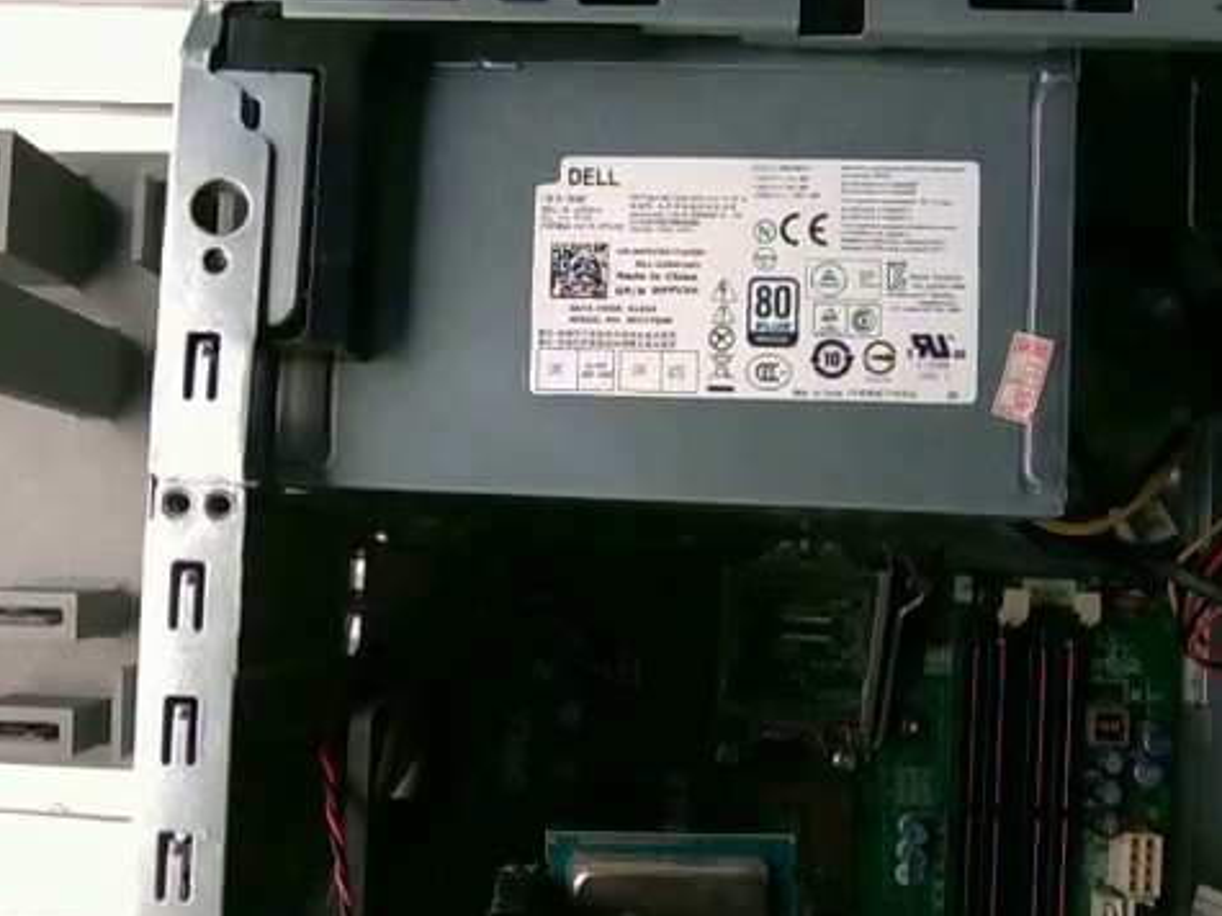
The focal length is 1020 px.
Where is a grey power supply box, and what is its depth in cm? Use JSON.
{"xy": [744, 276], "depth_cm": 17.8}
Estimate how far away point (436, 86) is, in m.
0.181
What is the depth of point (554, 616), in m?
0.316
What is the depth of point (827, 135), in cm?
17.8
